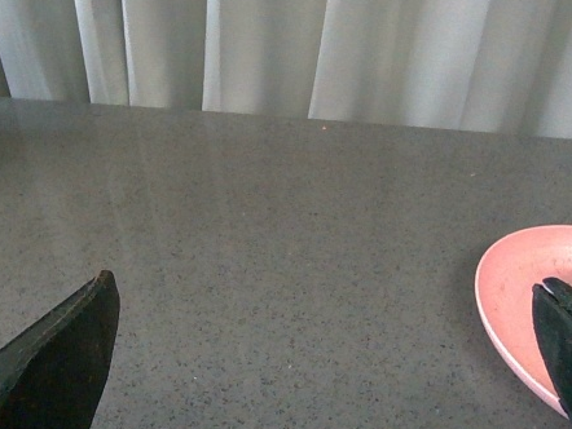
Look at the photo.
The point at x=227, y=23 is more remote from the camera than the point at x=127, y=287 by 0.21 m.
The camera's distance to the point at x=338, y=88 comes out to 0.70 m.
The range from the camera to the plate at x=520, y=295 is 0.44 m.
